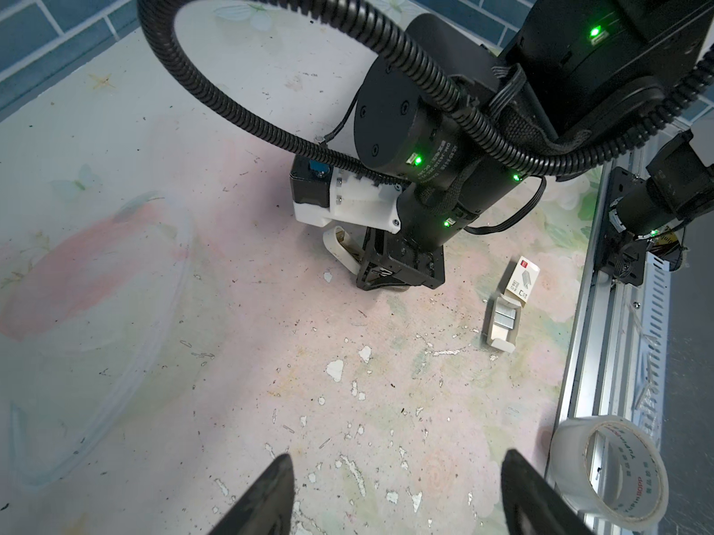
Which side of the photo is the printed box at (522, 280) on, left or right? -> Right
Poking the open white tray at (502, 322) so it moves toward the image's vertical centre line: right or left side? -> Right
